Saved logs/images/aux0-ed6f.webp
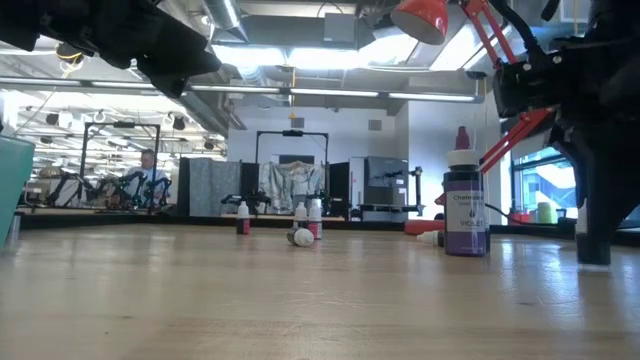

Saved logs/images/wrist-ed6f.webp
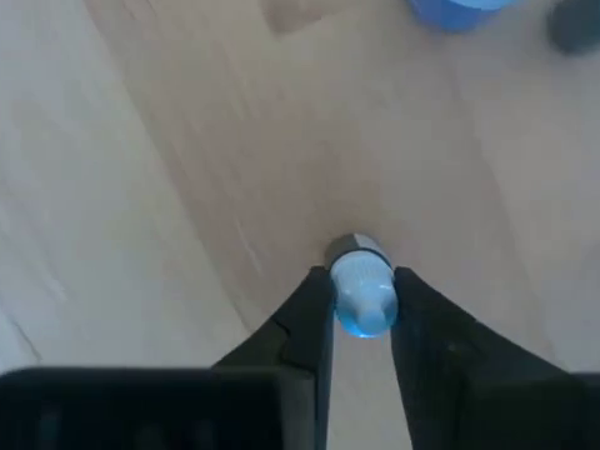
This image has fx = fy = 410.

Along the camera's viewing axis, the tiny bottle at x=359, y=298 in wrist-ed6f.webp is 3.5 inches out.
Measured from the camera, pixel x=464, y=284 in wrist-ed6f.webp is 5.1 inches away.
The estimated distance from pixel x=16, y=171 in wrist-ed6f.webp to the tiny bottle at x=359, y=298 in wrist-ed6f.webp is 4.3 inches.
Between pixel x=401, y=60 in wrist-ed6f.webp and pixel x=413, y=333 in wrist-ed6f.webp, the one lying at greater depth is pixel x=401, y=60 in wrist-ed6f.webp.
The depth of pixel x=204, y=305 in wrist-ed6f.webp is 5.2 inches.
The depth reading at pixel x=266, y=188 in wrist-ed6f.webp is 4.9 inches.
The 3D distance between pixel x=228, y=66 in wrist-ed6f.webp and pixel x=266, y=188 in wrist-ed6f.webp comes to 1.5 inches.
